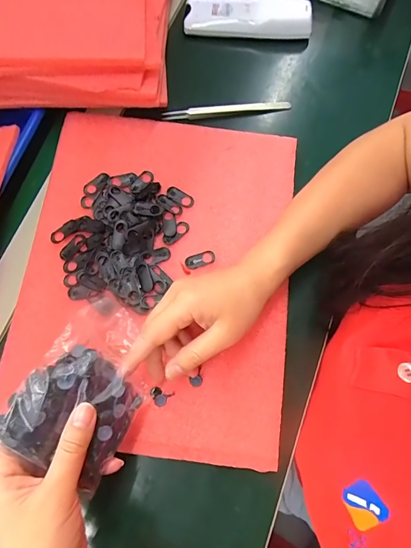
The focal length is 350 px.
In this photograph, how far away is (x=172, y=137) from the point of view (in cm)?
40.1

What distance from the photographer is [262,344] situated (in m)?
0.333

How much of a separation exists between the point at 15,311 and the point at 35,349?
0.147ft

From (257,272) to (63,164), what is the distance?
256mm

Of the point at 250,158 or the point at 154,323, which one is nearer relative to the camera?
the point at 154,323

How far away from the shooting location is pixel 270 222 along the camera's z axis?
0.367 meters

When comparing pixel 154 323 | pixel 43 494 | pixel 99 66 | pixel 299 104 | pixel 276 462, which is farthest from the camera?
pixel 299 104

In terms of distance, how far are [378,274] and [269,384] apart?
0.144 meters

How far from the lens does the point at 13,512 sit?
0.206 metres

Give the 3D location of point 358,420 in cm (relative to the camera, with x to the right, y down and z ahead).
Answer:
(10.0, 9.7, 22.5)

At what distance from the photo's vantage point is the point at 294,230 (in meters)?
0.309

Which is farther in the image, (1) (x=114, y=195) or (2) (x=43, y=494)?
(1) (x=114, y=195)

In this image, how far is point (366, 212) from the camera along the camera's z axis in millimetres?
336

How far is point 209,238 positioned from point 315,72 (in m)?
0.263

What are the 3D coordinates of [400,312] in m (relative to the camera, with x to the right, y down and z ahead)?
(0.128, 0.026, 0.229)

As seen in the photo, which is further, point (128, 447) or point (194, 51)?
point (194, 51)

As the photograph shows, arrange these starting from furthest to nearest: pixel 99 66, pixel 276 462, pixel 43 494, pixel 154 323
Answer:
pixel 99 66
pixel 276 462
pixel 154 323
pixel 43 494

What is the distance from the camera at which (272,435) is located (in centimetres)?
30.8

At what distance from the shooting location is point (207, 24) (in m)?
0.445

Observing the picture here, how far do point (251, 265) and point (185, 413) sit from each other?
0.148 meters

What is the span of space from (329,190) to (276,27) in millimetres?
256

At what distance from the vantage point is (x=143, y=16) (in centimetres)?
39.4

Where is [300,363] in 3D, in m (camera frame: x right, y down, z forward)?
(0.094, 0.089, 0.341)
